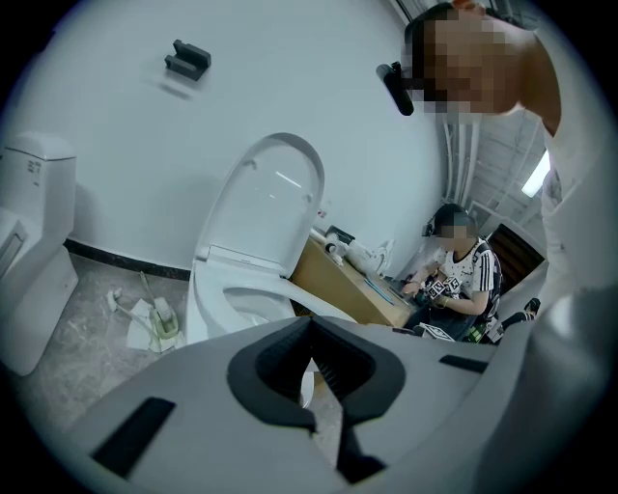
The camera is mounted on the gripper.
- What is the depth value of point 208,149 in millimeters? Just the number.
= 495
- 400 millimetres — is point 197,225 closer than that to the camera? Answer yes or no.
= No
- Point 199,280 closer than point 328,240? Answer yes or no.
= Yes
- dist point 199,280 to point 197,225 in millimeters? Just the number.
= 441
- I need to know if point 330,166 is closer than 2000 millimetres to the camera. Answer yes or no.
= Yes
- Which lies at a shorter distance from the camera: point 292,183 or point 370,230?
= point 292,183
